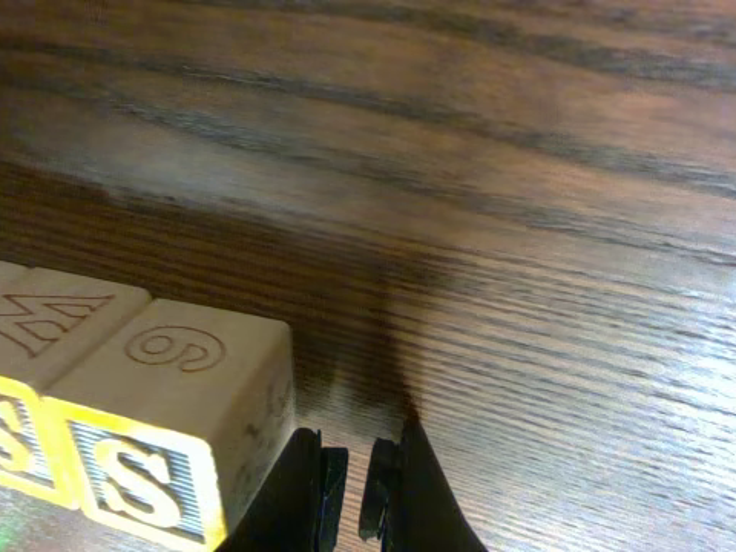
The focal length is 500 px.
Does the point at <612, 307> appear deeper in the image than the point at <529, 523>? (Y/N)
N
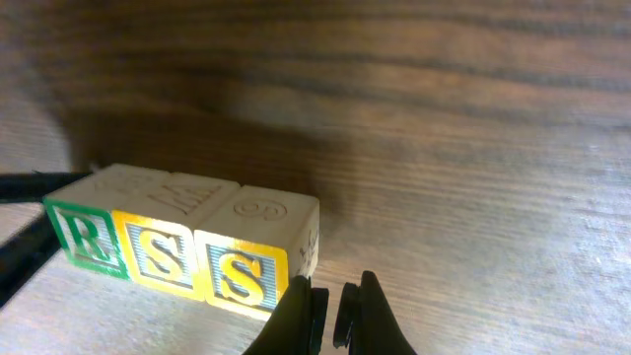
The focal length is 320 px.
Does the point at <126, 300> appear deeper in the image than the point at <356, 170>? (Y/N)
Y
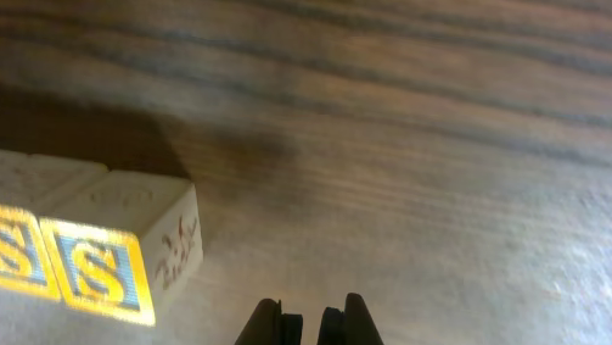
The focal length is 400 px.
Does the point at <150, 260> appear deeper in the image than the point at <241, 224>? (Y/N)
N
